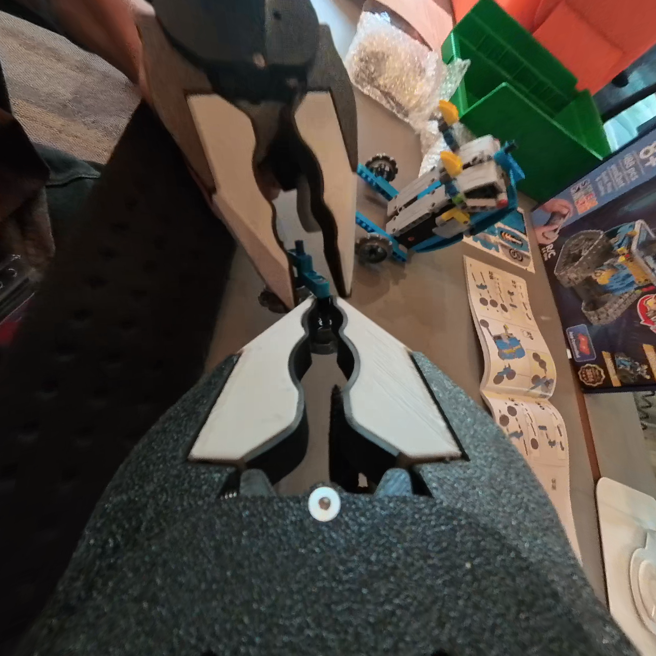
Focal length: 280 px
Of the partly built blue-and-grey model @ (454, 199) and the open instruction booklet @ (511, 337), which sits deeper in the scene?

The open instruction booklet

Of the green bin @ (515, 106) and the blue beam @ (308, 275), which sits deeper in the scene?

The green bin

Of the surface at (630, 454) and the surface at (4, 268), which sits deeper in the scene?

The surface at (630, 454)

